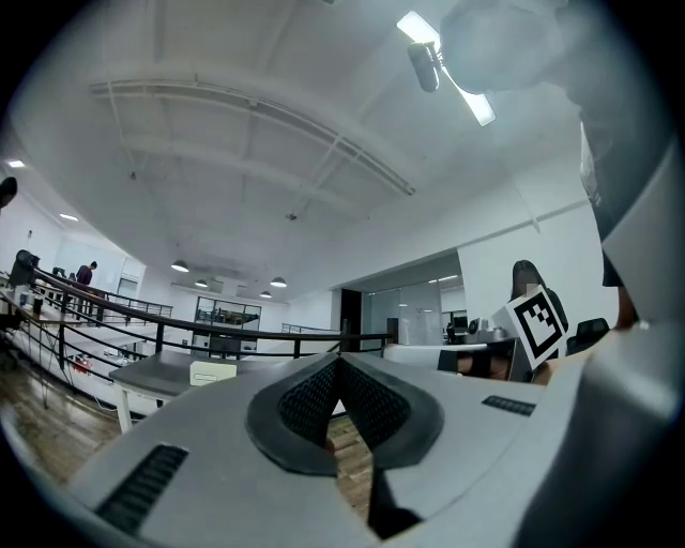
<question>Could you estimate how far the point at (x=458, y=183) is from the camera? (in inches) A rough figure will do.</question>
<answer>The depth is 77 in.</answer>
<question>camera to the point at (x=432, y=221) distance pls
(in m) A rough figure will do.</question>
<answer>2.29 m from the camera.</answer>
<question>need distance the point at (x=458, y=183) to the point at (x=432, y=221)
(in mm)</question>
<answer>Estimated: 726 mm.</answer>
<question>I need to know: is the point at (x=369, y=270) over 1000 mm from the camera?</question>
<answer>yes</answer>
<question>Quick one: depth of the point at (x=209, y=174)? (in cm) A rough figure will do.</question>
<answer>The depth is 242 cm.</answer>
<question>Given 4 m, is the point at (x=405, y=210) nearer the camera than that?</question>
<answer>yes</answer>
